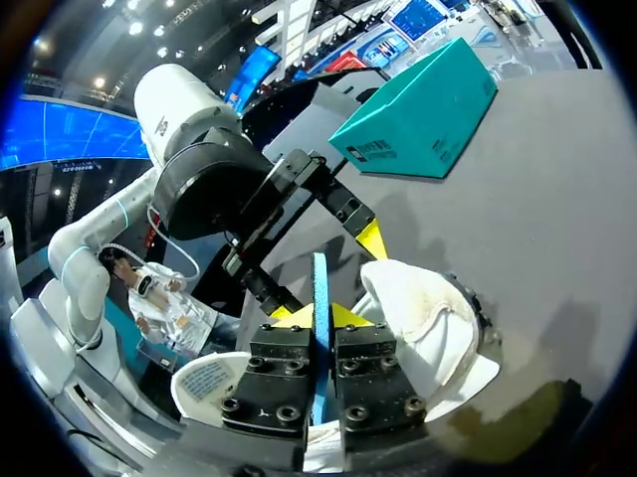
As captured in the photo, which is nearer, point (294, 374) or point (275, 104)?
point (294, 374)

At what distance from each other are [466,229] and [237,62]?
737.1cm

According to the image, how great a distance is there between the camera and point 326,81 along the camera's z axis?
218.2 centimetres

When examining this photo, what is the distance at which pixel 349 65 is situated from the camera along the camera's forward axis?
519.9 centimetres

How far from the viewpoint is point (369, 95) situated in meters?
2.295

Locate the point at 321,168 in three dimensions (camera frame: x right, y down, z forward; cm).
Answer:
(-0.1, -4.4, 14.8)

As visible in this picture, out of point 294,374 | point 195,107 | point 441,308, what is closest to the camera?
point 294,374

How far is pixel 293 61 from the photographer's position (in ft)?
16.718

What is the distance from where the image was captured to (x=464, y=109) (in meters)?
0.254

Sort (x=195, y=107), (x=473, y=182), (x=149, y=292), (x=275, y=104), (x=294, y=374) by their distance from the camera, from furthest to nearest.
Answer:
(x=275, y=104) > (x=149, y=292) > (x=473, y=182) > (x=195, y=107) > (x=294, y=374)

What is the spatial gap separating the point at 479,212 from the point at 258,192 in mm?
228

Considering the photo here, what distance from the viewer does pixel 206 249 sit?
7.976 ft

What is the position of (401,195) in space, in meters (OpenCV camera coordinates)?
(0.139, -0.060, 0.353)

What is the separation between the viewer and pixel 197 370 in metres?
0.092

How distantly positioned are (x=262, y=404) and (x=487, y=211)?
0.251 meters

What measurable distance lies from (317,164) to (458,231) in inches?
6.90

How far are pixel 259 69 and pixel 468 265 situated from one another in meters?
7.164

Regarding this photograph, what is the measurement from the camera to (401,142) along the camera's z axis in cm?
29.0

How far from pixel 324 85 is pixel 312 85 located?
2.056m

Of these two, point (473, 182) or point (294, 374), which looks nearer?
point (294, 374)

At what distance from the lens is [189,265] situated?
246.3cm

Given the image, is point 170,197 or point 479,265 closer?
point 170,197

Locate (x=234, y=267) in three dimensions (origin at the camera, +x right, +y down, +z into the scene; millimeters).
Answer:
(-83, 36, 183)
